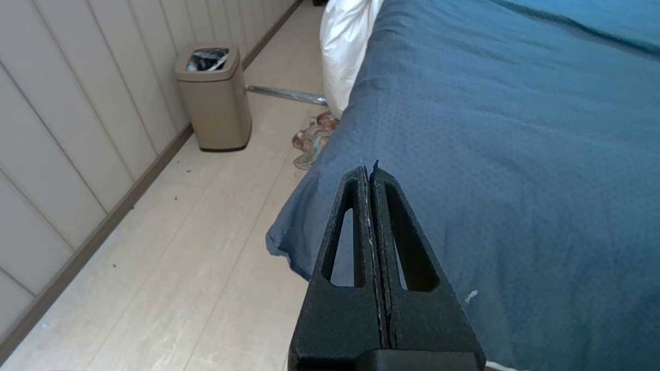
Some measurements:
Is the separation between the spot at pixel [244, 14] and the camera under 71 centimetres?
Nope.

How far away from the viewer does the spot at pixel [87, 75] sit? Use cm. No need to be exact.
Around 99 centimetres.

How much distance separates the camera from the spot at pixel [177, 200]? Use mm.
Around 1306 millimetres.

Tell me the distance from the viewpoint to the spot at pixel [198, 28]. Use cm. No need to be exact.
Around 140 centimetres.

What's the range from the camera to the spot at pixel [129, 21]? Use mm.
Around 1078 millimetres.

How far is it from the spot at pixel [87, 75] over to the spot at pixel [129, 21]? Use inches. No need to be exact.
Around 9 inches.

